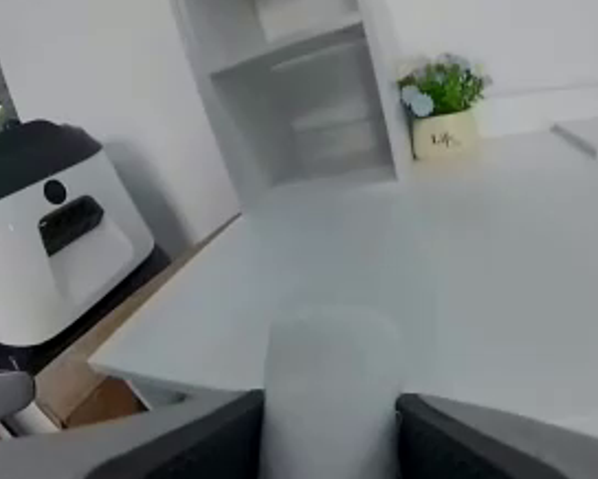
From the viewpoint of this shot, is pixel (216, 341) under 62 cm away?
yes
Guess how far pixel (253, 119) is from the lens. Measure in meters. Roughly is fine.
0.60 m
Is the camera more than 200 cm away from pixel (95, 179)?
no
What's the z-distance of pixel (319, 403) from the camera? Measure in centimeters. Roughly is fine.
10 cm
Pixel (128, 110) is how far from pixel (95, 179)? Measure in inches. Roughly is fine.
11 in
